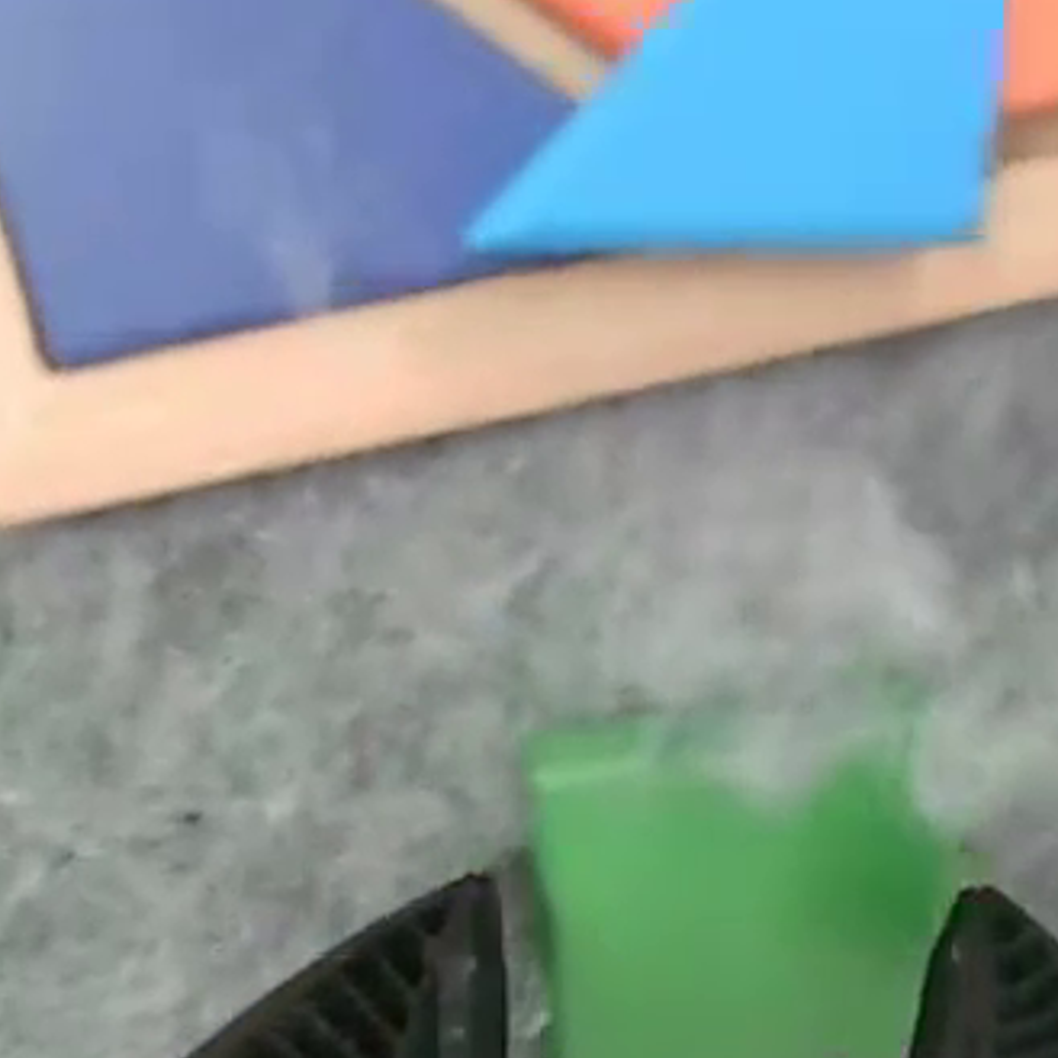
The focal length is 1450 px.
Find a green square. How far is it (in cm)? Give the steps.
Pixel: (728, 908)
Edge pixels: (544, 927), (954, 898)
Span in pixels = sqrt((954 - 544)**2 + (927 - 898)**2) = 411 px
True span ~ 3.6 cm
Distance from the camera = focal length * true span / span in pixels = 1450 * 3.6 / 411 = 12.7 cm
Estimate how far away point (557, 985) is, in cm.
12.3
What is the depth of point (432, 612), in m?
0.119
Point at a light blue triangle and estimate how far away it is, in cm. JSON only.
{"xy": [802, 91], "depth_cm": 9.3}
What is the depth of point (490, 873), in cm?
12.8
